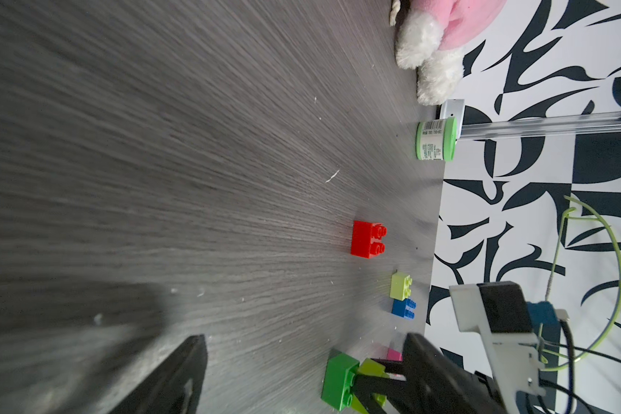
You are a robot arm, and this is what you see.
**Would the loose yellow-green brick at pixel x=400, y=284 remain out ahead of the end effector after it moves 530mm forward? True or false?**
False.

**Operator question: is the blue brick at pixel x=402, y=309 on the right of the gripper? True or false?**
True.

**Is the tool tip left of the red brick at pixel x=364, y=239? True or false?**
True.

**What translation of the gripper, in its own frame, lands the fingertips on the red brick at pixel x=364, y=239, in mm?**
The TCP reaches the red brick at pixel x=364, y=239 after a tool-frame translation of 61mm to the right, 40mm down and 133mm forward.

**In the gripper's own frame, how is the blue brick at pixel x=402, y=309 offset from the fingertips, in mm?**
Go 161mm to the right, 213mm down and 214mm forward.

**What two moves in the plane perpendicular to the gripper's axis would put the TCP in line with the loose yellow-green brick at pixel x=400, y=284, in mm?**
Go 149mm to the right and 168mm down.

